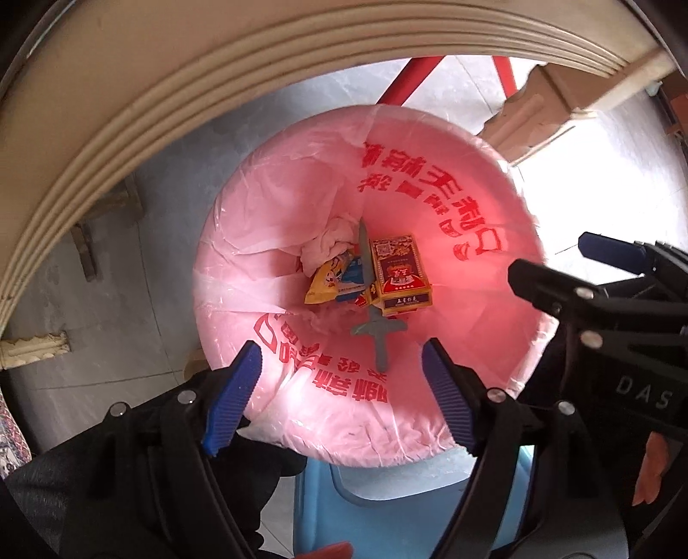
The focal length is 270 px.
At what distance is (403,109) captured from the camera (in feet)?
0.51

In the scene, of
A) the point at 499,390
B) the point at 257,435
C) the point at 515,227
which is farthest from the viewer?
the point at 515,227

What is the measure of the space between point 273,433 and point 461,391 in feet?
0.44

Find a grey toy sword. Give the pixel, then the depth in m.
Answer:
(379, 340), 0.304 m

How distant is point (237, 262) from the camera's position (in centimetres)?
19.0

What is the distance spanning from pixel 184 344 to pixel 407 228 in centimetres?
45.4

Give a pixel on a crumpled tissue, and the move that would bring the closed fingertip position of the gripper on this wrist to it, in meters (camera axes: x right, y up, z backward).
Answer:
(327, 245), offset (-0.021, 0.074, -0.198)

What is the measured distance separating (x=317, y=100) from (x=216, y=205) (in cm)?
40.3

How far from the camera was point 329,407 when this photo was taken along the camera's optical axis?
205mm

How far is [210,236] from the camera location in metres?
0.16

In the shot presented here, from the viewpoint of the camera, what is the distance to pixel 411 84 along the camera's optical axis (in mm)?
331

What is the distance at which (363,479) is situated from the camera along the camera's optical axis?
28.1 centimetres

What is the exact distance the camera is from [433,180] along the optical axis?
0.22m

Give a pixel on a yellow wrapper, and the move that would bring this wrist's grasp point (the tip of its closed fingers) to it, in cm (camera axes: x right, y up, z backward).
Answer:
(327, 284), offset (-1.9, 2.6, -17.6)

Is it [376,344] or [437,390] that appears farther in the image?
[376,344]

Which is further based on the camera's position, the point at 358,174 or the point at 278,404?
the point at 358,174

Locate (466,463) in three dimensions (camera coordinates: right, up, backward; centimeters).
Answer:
(16.5, -25.3, -26.3)

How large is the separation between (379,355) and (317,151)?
226mm

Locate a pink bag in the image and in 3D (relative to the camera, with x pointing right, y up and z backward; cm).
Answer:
(267, 241), at (-6.9, 3.2, -22.9)

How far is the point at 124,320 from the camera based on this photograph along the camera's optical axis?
44.3 cm

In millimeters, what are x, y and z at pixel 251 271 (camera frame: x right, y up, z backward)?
(-79, 4, -216)
